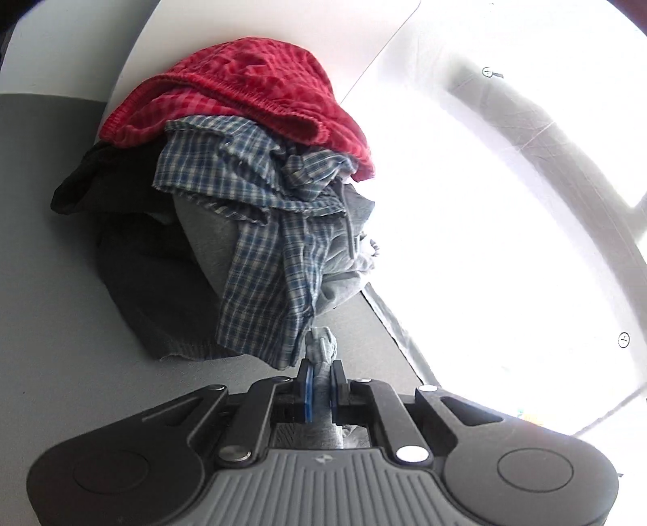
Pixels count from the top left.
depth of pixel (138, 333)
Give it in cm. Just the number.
26.6
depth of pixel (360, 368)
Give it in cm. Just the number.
48.1
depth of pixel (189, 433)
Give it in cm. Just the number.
6.5
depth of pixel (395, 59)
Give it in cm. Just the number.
45.2
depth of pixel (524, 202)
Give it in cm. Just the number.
44.6
